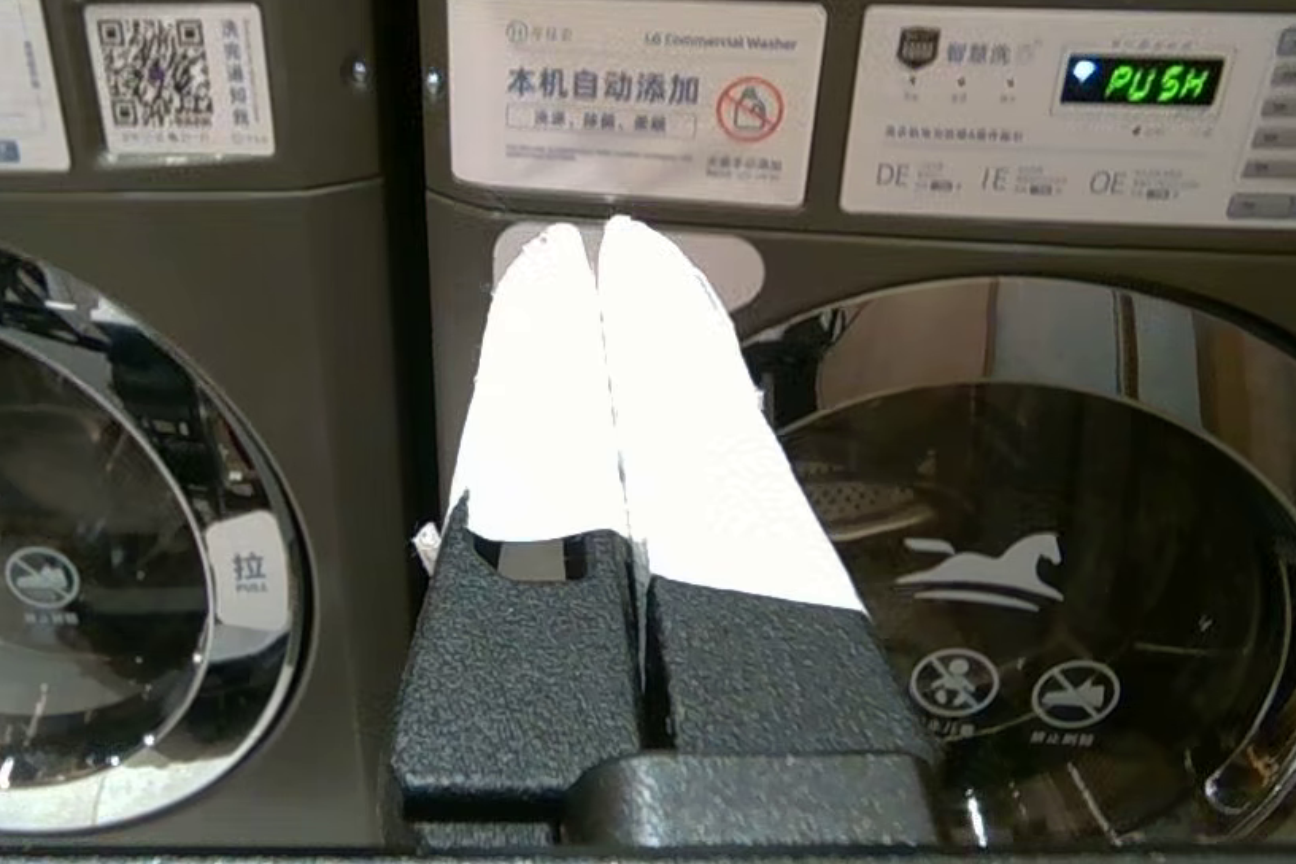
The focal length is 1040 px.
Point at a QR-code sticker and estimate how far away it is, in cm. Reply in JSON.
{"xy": [177, 54], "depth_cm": 57.8}
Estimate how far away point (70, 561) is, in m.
0.748
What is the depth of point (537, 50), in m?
0.536
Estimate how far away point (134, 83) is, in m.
0.586
